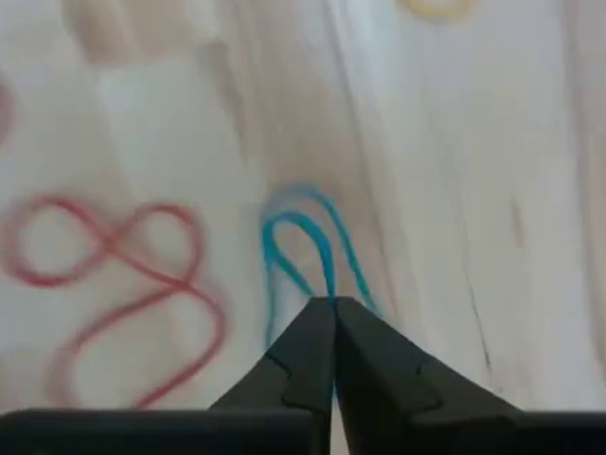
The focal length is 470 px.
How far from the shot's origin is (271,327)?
178 millimetres

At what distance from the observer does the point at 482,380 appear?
196 millimetres

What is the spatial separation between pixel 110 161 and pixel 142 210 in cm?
2.0

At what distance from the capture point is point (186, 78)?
0.154m

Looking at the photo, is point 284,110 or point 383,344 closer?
point 383,344

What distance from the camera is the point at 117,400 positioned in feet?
0.581

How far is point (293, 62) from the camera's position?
0.516 feet

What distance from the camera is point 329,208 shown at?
170mm

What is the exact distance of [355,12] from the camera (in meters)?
0.156

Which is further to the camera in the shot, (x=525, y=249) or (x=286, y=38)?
(x=525, y=249)

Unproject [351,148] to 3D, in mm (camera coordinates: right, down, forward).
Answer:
(17, -28, 166)

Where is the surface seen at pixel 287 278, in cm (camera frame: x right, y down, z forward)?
(-0.6, 1.9, 17.4)

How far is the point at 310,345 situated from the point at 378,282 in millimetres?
105

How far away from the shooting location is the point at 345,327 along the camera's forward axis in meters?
0.088

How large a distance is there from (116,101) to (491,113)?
0.130 metres

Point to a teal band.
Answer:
(308, 250)

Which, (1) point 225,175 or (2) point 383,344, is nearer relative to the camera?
(2) point 383,344

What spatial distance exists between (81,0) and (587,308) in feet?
0.718
